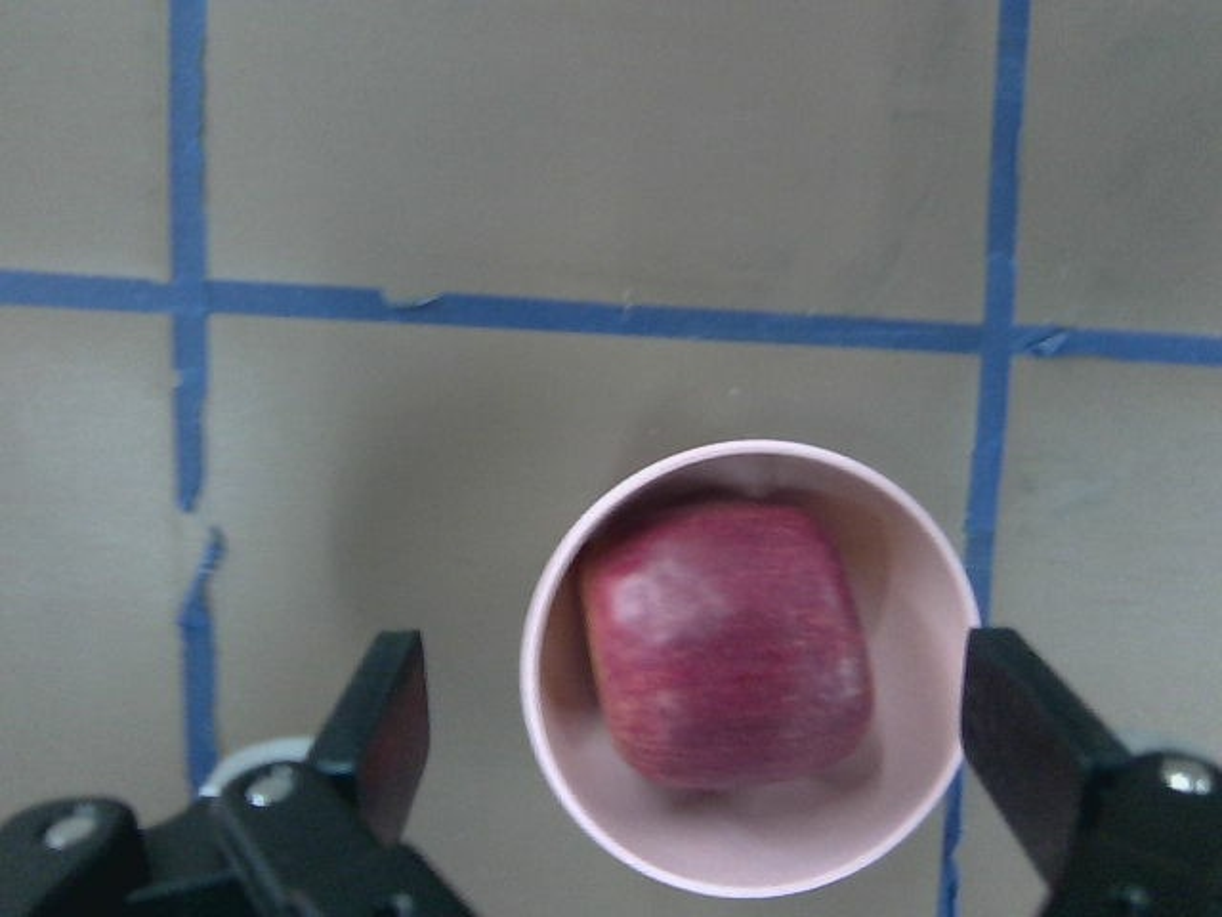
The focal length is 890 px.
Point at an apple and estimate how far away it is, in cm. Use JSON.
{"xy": [722, 629], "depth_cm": 21.5}
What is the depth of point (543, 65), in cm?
26.1
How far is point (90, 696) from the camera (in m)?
0.26
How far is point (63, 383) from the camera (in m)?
0.26
